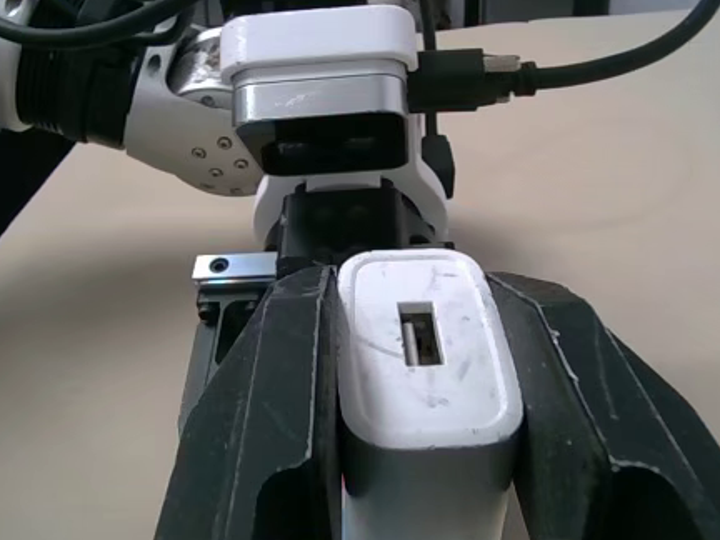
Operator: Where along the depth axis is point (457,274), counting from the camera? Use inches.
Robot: 3.9 in
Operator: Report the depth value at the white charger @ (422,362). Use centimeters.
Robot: 8.6 cm
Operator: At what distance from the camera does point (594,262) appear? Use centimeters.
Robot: 29.2 cm
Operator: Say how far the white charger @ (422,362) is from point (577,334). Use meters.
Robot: 0.021 m
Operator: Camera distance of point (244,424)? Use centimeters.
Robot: 6.3 cm
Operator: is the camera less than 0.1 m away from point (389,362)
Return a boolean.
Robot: True
